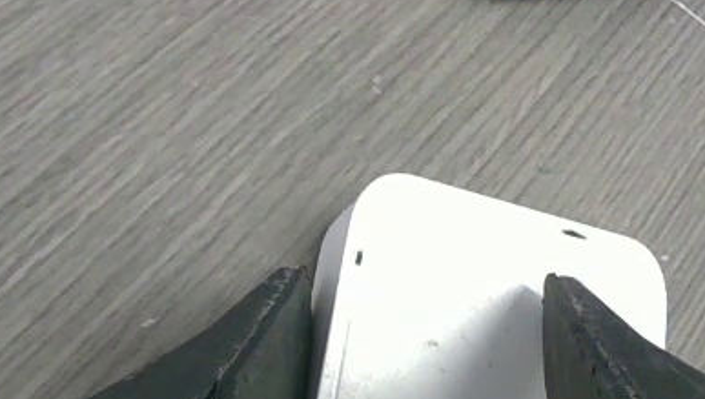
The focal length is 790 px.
The spot at pixel (618, 92) — depth?

Roughly 0.198 m.

The spot at pixel (567, 172) — depth?

Roughly 0.187 m.

The spot at pixel (354, 13) — depth?

Roughly 0.187 m.

